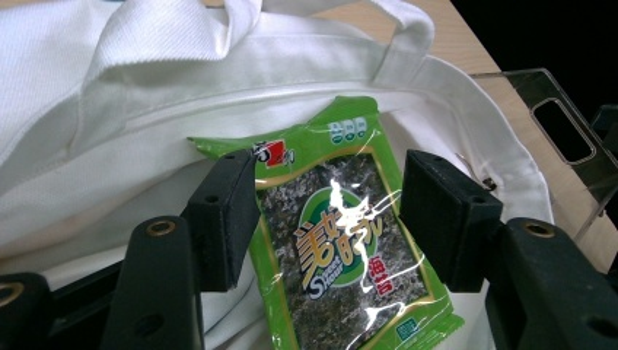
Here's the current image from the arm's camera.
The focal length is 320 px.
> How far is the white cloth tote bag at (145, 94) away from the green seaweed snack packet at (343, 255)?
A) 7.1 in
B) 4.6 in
B
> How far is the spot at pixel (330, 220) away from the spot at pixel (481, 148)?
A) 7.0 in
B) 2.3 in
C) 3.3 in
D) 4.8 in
D
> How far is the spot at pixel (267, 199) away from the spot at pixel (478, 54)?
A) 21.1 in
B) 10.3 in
A
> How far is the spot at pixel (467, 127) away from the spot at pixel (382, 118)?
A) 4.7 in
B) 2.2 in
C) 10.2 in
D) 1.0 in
B
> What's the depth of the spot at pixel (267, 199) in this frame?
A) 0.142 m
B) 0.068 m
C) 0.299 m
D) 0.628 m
A
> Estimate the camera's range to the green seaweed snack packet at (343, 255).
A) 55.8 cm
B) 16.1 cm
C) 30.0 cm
B
